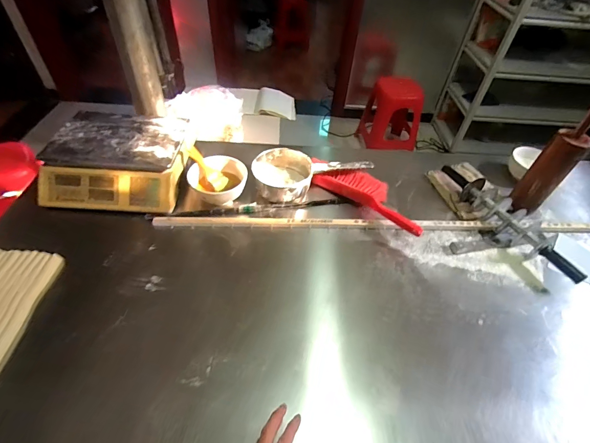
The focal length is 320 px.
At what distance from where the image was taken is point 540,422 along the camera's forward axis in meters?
0.584

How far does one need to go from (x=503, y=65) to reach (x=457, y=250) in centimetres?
190.7

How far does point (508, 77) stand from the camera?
6.807 ft

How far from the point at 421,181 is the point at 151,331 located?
2.773 feet

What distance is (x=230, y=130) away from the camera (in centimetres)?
141.8

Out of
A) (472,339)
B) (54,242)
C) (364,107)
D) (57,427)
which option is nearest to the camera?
(57,427)

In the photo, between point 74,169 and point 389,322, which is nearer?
point 389,322

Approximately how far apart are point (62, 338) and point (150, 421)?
257 mm

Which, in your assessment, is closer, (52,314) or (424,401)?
(424,401)

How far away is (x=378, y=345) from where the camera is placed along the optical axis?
2.175 ft

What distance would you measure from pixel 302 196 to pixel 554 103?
2044 mm

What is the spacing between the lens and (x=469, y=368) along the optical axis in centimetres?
63.6

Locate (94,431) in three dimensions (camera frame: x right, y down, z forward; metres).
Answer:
(-0.325, 0.340, 0.533)

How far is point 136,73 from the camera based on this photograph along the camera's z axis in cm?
105.6

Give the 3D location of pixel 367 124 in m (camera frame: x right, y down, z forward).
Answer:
(0.580, -0.778, 2.572)

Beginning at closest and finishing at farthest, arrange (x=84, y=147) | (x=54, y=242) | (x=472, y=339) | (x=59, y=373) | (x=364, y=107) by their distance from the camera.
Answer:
(x=59, y=373) → (x=472, y=339) → (x=54, y=242) → (x=84, y=147) → (x=364, y=107)

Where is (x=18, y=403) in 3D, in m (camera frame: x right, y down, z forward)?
(-0.477, 0.313, 0.567)

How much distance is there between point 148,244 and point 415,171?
0.837 meters

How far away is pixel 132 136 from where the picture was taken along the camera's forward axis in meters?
0.933

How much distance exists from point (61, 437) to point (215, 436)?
9.52 inches

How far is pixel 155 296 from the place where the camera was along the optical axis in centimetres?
71.7

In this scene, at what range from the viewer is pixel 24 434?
1.743 feet

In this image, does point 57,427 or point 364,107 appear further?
point 364,107
